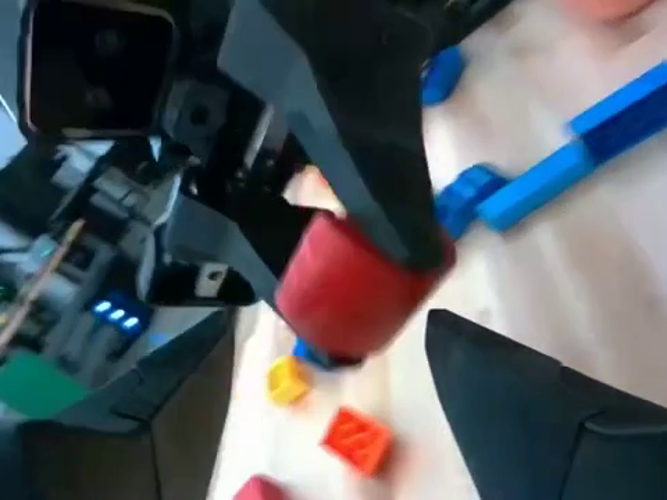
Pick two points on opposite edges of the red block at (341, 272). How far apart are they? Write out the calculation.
Actual size ≈ 3.1 cm
Edges: (296, 250), (415, 310)
Size in pixels = √((415 − 296)² + (310 − 250)²) = 133 px
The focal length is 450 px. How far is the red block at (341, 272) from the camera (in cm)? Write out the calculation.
Distance = focal length × actual size / size in pixels = 450 × 3.1 / 133 = 10.5 cm
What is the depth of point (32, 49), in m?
0.127
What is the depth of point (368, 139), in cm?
10.4
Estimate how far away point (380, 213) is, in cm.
9.5
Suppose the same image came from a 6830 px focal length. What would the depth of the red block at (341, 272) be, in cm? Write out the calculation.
Distance = focal length × actual size / size in pixels = 6830 × 3.1 / 133 = 159.2 cm
